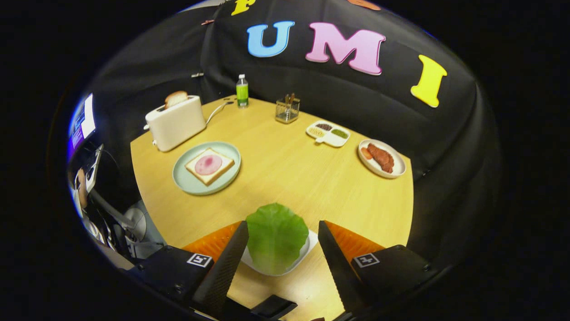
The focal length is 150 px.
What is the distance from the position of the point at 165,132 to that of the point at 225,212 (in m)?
0.38

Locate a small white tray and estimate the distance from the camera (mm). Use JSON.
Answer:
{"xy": [310, 247], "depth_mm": 227}

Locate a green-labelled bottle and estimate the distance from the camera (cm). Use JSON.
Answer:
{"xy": [242, 91], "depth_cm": 67.9}

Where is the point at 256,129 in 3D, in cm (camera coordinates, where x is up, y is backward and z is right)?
(13.8, -57.0, -11.1)

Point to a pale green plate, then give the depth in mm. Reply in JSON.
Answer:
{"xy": [188, 182], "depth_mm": 320}

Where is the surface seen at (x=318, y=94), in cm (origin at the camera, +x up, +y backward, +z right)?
(38.4, -67.9, 16.4)

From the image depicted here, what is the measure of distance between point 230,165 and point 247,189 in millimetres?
87

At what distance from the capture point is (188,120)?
44.5 centimetres

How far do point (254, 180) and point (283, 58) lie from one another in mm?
739

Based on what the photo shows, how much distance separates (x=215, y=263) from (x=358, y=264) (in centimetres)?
8.7

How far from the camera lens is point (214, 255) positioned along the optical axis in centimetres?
7.4

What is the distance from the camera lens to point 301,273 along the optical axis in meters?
0.18

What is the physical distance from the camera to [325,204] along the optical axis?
1.040ft

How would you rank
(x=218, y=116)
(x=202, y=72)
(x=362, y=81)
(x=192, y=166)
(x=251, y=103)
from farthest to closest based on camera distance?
(x=202, y=72) > (x=251, y=103) > (x=218, y=116) > (x=362, y=81) > (x=192, y=166)

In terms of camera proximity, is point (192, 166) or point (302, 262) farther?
point (192, 166)

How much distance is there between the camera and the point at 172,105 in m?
0.37

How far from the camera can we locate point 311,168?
1.356ft

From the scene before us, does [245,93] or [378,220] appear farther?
[245,93]

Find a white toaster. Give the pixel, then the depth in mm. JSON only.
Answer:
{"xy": [176, 124], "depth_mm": 402}

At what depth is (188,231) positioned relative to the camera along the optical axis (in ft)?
0.77

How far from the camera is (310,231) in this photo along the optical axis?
25.2cm
